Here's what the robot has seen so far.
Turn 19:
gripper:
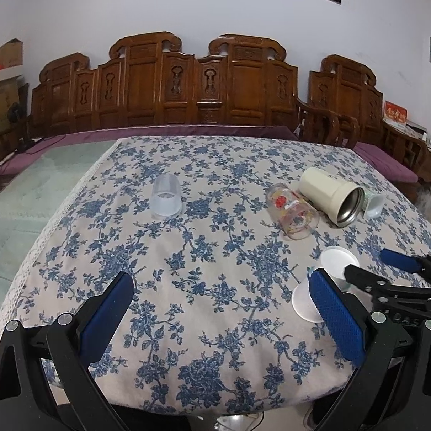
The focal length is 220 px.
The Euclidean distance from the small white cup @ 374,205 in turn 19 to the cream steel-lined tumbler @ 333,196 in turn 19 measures 158 mm.
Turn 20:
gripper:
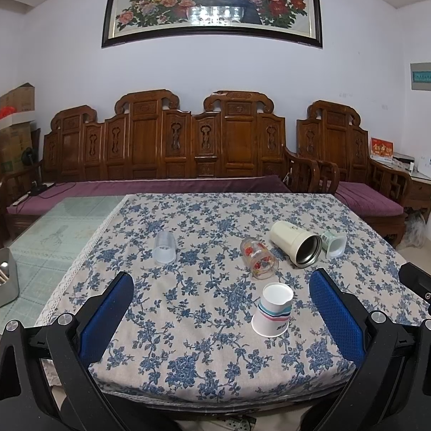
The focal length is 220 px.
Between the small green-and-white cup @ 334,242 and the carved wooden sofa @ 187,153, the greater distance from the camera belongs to the carved wooden sofa.
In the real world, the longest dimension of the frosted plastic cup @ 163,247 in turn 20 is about 85 mm.
